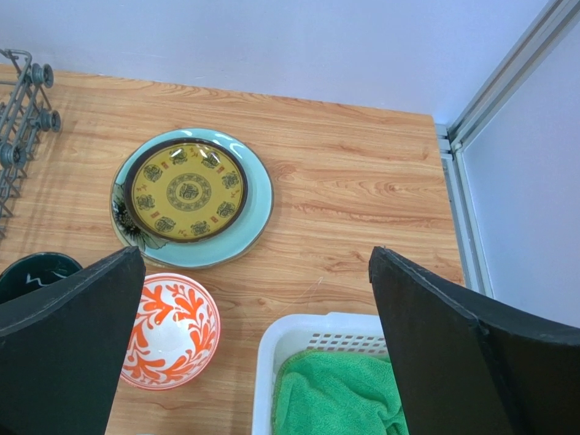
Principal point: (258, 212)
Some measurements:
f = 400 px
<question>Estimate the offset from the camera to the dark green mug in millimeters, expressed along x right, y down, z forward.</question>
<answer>(-228, 61, 388)</answer>
